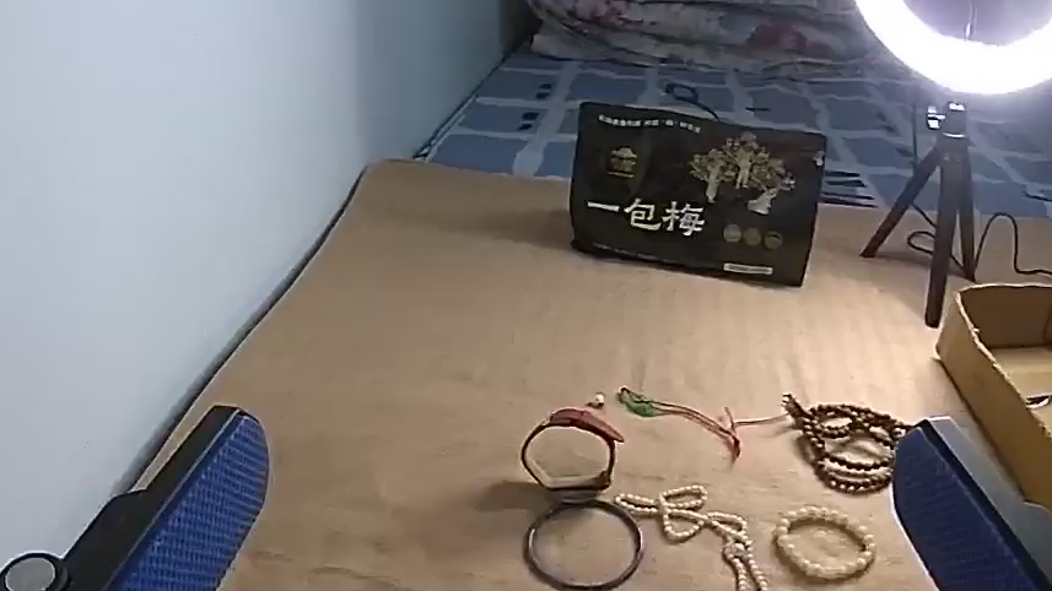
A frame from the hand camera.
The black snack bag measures 0.147 m across.
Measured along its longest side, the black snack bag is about 0.234 m.
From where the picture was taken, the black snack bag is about 0.706 m away.
